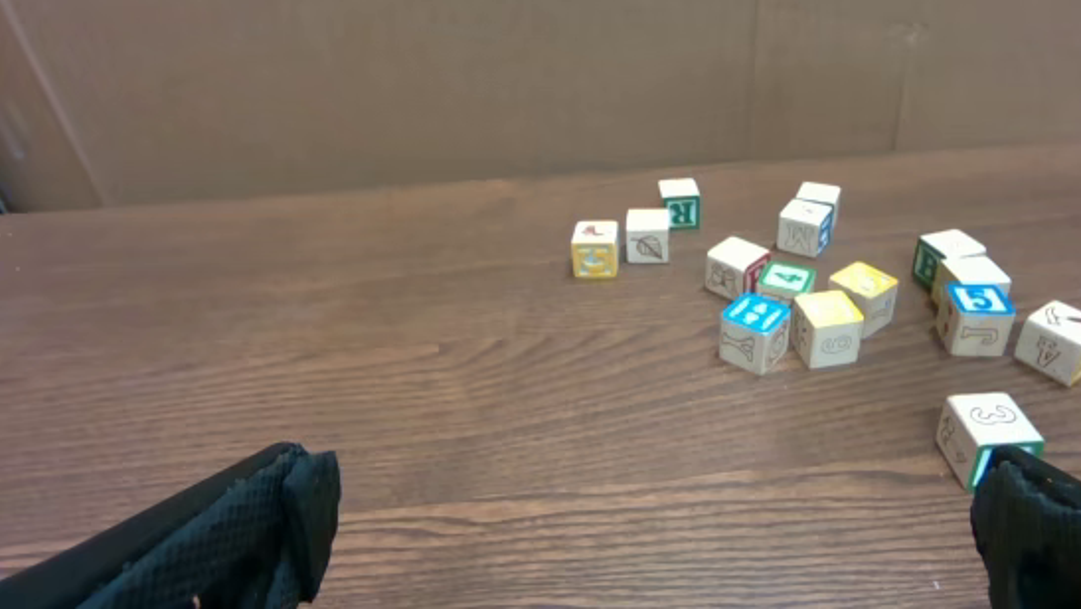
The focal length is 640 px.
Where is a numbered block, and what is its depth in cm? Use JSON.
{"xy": [757, 315], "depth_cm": 35.9}
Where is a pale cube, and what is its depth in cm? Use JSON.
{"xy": [736, 256], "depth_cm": 42.0}
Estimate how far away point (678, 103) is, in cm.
60.9
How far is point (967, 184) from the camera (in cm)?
56.6
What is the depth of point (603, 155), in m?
0.633
